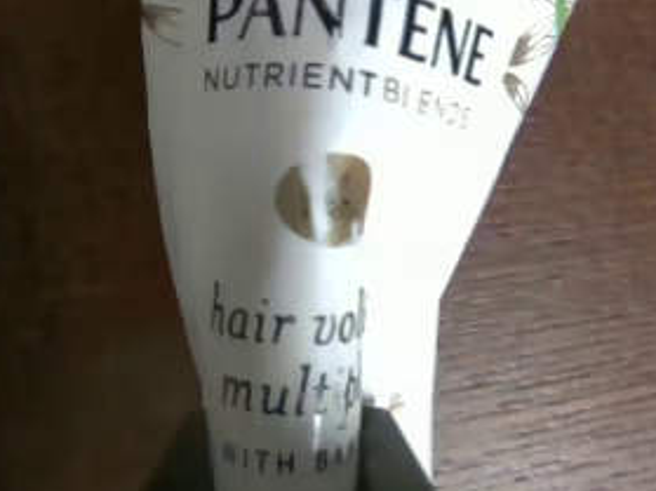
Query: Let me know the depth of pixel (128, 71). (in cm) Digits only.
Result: 10.9
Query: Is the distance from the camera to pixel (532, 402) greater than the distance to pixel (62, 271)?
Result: Yes
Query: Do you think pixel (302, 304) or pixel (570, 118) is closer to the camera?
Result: pixel (302, 304)
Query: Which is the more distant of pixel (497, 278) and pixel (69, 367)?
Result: pixel (497, 278)
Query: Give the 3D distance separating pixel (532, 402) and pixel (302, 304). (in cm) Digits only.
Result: 8.7
